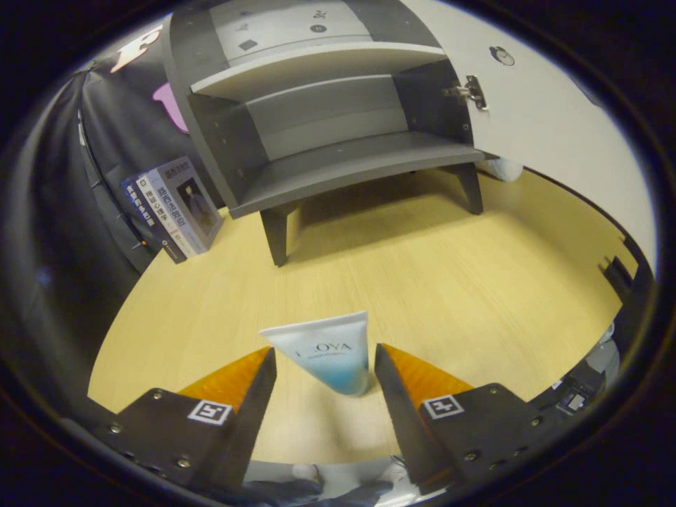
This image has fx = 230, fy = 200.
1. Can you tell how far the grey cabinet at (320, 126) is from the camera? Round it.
0.47 m
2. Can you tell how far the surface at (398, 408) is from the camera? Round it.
0.09 m
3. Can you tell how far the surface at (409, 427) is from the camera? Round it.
0.07 m
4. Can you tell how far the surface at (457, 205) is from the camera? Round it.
0.39 m
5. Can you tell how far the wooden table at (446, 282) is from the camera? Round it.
0.26 m
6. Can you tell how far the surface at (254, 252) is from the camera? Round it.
0.42 m
